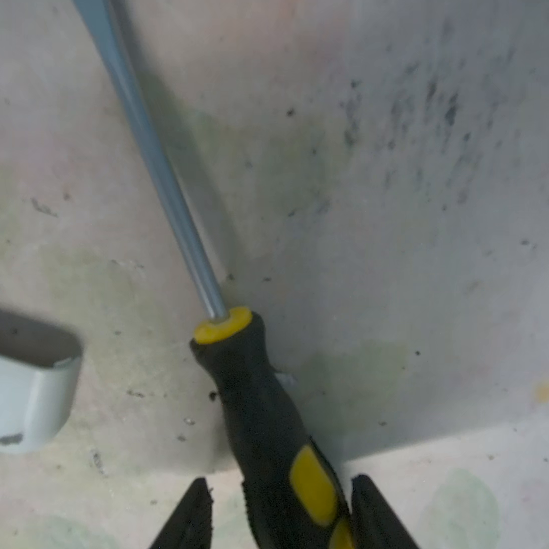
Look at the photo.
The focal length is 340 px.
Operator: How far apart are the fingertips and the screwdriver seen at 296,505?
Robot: 18 mm
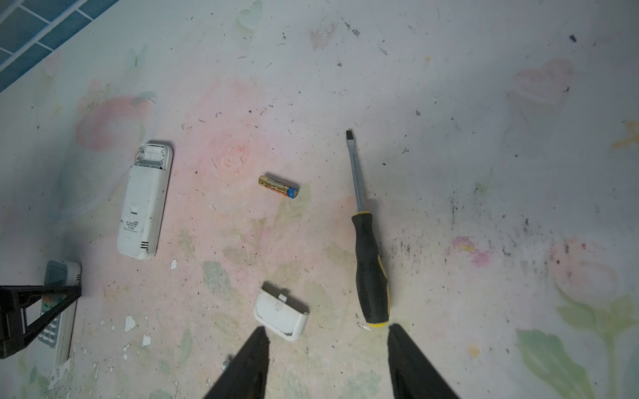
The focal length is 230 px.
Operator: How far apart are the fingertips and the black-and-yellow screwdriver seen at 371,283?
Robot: 88 mm
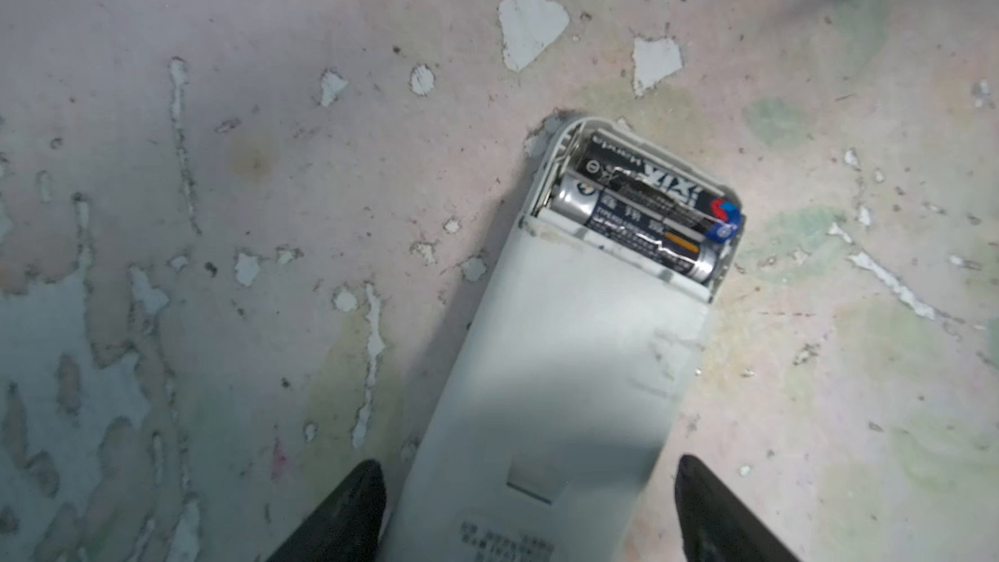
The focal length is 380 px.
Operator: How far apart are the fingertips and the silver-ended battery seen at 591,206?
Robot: 64 mm
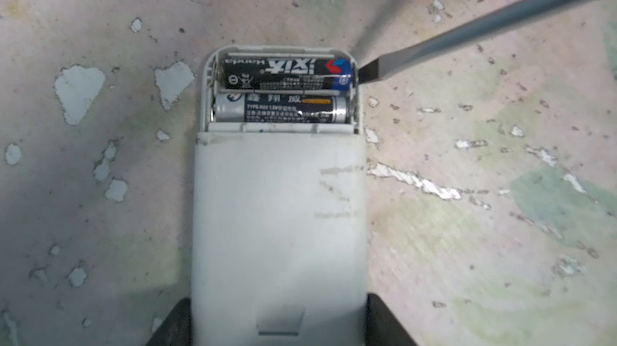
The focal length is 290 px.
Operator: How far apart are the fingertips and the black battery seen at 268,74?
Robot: 71 mm
